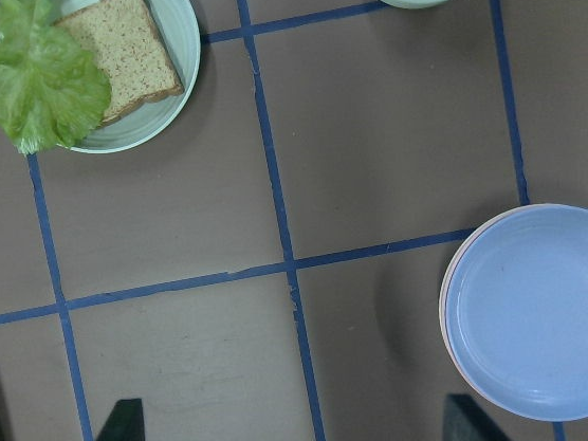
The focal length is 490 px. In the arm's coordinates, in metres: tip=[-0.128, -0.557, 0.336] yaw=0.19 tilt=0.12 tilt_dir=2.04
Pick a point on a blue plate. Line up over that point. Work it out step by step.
Blue plate: pixel (516, 298)
Going straight down, the gripper lands at: (278, 286)
Error right in the image ≈ 0.237 m
Error up in the image ≈ -0.015 m
Image right, in the arm's axes = (cos(yaw), sin(yaw)) = (cos(0.19), sin(0.19)) = (0.982, 0.189)
Image up, in the arm's axes = (-sin(yaw), cos(yaw)) = (-0.189, 0.982)
Move = error right × image right + error up × image up = 0.237 × (0.982, 0.189) + (-0.015) × (-0.189, 0.982) = (0.236, 0.030) m
Target = tip + move = (-0.128, -0.557) + (0.236, 0.030) = (0.108, -0.527) m
Length of the move = √(0.236² + 0.030²) = 0.238 m
Lined up to begin with (within 0.02 m)? 0.238 ≥ 0.02, so no
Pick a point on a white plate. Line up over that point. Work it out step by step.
White plate: pixel (172, 13)
Going straight down, the gripper lands at: (278, 286)
Error right in the image ≈ -0.100 m
Error up in the image ≈ 0.278 m
Image right, in the arm's axes = (cos(yaw), sin(yaw)) = (cos(0.19), sin(0.19)) = (0.982, 0.189)
Image up, in the arm's axes = (-sin(yaw), cos(yaw)) = (-0.189, 0.982)
Move = error right × image right + error up × image up = -0.100 × (0.982, 0.189) + 0.278 × (-0.189, 0.982) = (-0.151, 0.254) m
Target = tip + move = (-0.128, -0.557) + (-0.151, 0.254) = (-0.279, -0.303) m
Length of the move = √((-0.151)² + 0.254²) = 0.295 m
Lined up to begin with (within 0.02 m)? 0.295 ≥ 0.02, so no
